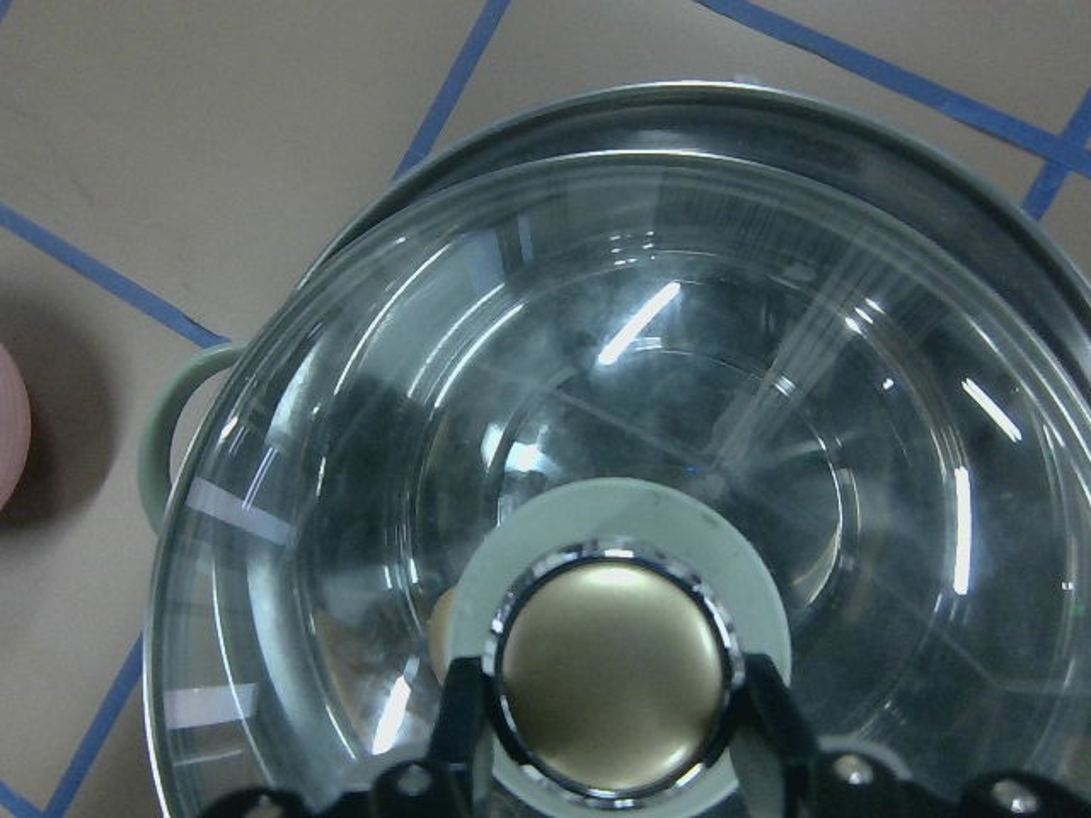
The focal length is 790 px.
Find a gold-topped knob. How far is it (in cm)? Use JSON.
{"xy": [611, 660], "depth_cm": 14.2}
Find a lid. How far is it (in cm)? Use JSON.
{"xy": [411, 374], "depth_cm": 25.1}
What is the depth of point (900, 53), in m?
0.327
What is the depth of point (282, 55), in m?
0.372
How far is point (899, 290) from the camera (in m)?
0.217
